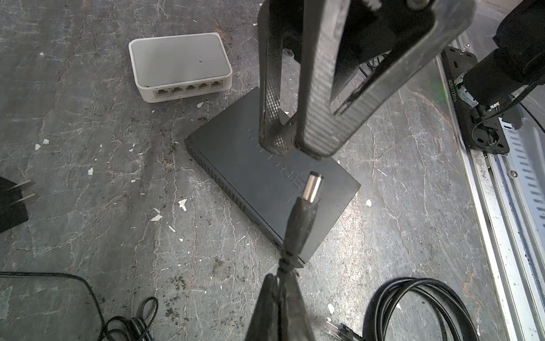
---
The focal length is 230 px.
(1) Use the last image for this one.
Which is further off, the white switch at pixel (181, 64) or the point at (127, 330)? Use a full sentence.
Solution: In terms of distance to the camera, between the white switch at pixel (181, 64) and the point at (127, 330) the larger belongs to the white switch at pixel (181, 64).
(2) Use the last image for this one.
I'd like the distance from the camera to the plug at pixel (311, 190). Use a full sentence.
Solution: Seen from the camera, the plug at pixel (311, 190) lies at a depth of 3.1 in.
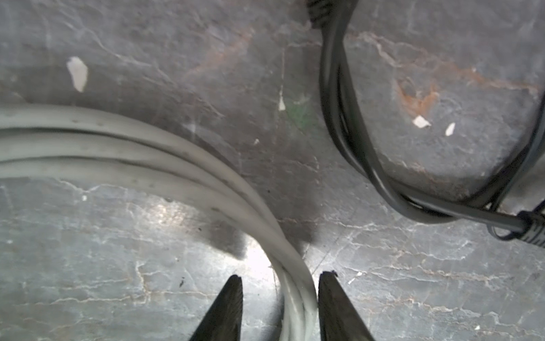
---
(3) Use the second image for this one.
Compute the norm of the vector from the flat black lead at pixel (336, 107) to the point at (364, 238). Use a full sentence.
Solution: The distance separating the flat black lead at pixel (336, 107) and the point at (364, 238) is roughly 2.5 in.
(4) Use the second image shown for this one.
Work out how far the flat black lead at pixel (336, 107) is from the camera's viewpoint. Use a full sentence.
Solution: The flat black lead at pixel (336, 107) appears at a camera distance of 3.0 in.
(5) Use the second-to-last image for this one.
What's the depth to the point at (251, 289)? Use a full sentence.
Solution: Relative to the camera, the point at (251, 289) sits at a depth of 8.4 in.
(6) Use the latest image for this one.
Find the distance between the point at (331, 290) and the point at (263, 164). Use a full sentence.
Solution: The point at (331, 290) and the point at (263, 164) sit about 2.0 in from each other.
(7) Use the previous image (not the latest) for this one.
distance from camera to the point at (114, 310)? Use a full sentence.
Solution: In camera coordinates, the point at (114, 310) has a depth of 7.5 in.
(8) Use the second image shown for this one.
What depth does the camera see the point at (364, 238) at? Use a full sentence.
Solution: By my estimate, the point at (364, 238) is 4.3 in from the camera.
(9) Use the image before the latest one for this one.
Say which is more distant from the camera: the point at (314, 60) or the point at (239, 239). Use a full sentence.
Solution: Of the two, the point at (314, 60) and the point at (239, 239), the farther is the point at (239, 239).
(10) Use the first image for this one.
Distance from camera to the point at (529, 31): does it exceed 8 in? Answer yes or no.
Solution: yes
